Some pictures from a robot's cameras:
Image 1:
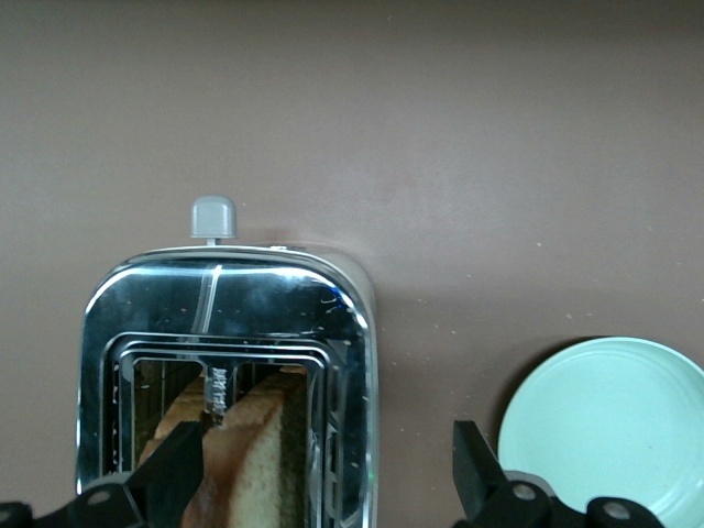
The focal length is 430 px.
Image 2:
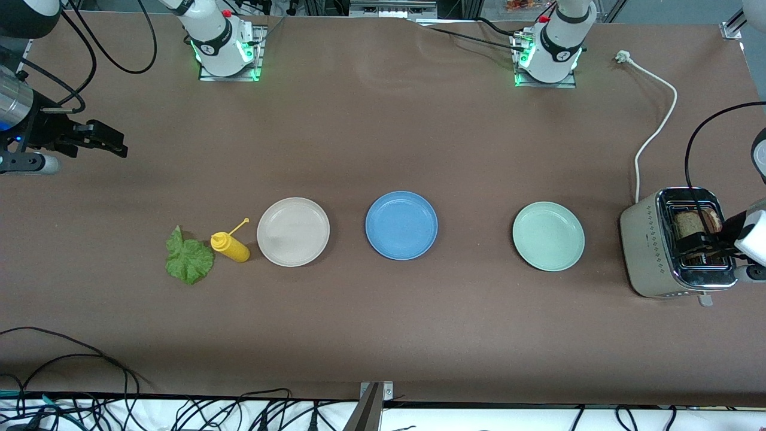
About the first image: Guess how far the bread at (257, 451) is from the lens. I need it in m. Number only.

0.20

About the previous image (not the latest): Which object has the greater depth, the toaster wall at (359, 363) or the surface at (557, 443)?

surface at (557, 443)

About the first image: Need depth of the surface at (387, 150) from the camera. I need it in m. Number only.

0.39

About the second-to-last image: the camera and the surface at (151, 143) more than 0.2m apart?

Yes.

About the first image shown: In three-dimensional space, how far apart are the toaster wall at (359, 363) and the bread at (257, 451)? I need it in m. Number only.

0.06

